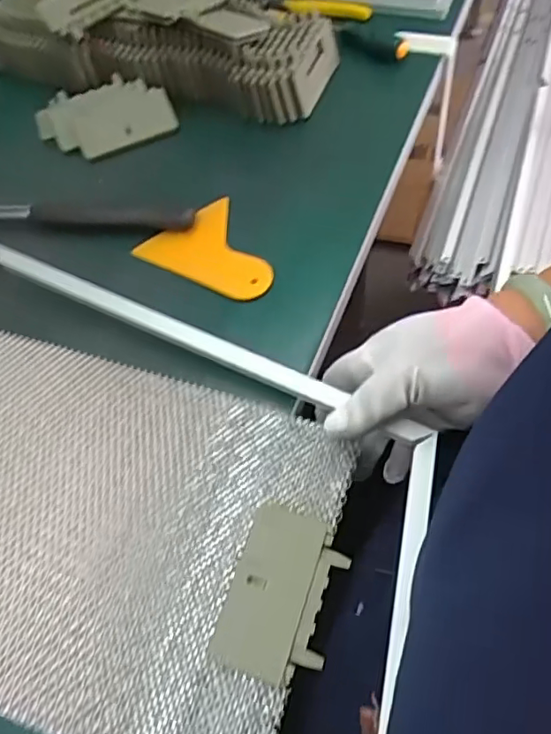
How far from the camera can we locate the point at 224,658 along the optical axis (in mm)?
302

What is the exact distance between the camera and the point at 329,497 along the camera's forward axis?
1.118ft

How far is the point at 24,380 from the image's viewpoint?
38.8 centimetres

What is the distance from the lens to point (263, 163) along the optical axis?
19.48 inches

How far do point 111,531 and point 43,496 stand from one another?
0.164ft

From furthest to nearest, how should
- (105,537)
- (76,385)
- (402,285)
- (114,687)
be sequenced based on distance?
1. (402,285)
2. (76,385)
3. (105,537)
4. (114,687)

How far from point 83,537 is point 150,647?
0.238ft

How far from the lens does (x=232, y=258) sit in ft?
1.419

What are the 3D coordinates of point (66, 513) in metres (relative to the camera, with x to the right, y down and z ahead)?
(-0.123, 0.086, 0.342)

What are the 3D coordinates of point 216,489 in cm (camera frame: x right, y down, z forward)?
(-3.5, 7.3, 34.8)

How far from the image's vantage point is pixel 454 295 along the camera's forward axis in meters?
0.610

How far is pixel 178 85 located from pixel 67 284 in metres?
0.233

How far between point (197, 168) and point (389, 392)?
11.12 inches

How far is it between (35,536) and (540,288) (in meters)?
0.320

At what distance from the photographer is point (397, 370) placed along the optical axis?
1.065 feet

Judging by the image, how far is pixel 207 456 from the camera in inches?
14.09

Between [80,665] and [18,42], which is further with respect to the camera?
[18,42]

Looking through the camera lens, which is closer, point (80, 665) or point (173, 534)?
point (80, 665)

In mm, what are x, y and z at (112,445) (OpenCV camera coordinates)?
(-102, 49, 361)

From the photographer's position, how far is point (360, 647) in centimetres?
32.2

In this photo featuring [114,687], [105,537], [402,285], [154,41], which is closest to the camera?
[114,687]

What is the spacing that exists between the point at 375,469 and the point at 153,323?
6.94 inches
